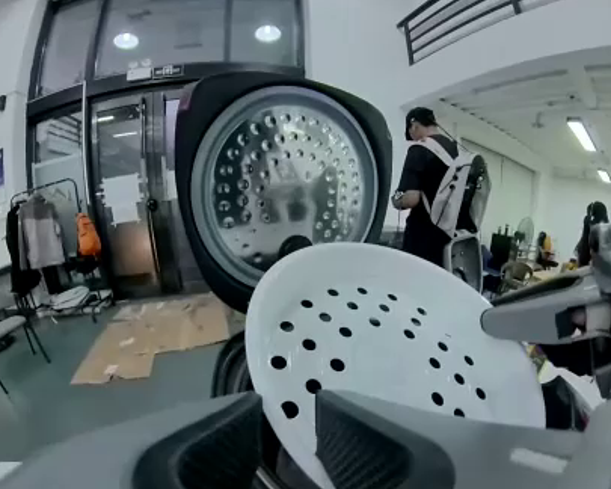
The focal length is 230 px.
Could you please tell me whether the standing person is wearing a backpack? Yes, the standing person is wearing a light-coloured backpack.
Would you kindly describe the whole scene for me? A gripper is in the foreground next to a white, round piece with many holes, in front of an open appliance lid with a shiny metal inner face. Behind it is a bright indoor space with glass doors, clothes on a rack and cardboard on the floor. A person dressed in dark clothes stands to the right, facing away from the camera.
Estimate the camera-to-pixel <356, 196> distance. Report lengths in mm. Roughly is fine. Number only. 298
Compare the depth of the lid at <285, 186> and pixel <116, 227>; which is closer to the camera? lid at <285, 186>
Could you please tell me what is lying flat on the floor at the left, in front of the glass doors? Flattened brown cardboard
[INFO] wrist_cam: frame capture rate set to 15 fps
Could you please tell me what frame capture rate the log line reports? The log line reports a frame capture rate of 15 fps.
